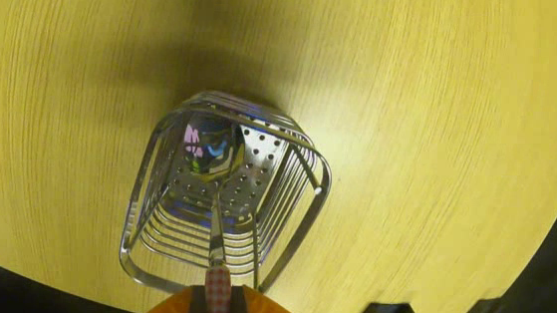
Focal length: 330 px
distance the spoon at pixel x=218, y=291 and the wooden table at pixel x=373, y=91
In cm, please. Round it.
18 cm
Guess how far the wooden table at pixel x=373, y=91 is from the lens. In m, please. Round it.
0.22 m
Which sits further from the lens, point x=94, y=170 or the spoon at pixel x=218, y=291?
point x=94, y=170
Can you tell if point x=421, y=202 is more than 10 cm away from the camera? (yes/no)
yes
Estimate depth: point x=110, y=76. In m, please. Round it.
0.21 m
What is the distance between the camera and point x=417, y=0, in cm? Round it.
20 cm
